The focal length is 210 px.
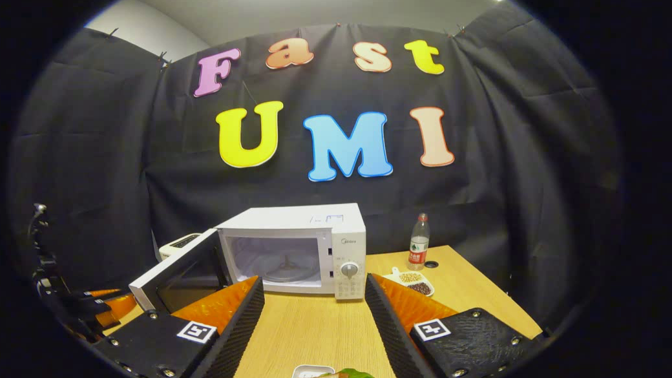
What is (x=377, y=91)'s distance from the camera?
2.578 ft

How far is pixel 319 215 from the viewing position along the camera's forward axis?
1.907ft

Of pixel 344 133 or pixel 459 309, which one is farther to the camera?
pixel 344 133

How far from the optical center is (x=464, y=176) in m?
0.784

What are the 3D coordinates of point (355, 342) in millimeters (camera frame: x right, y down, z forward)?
(50, 344, 306)

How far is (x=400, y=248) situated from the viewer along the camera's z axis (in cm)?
80.0

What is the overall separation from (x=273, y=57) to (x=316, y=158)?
0.619 meters

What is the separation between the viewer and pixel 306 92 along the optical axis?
2.590 ft

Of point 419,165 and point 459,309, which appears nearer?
point 459,309

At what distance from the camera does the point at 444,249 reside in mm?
730

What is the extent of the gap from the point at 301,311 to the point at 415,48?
129.0 centimetres

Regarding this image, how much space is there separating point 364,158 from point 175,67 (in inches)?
49.13

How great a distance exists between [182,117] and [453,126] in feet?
4.169

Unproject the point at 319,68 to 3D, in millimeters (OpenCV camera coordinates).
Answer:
(-57, -610, 782)

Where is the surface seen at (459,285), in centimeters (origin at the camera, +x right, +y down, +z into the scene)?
(36.6, 30.7, 45.8)

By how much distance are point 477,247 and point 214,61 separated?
1669 mm

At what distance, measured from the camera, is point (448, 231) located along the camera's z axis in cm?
79.5

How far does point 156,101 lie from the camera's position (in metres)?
0.738

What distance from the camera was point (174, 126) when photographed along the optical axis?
0.755m

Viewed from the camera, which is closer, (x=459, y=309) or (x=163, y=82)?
(x=459, y=309)

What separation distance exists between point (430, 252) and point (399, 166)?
404 mm
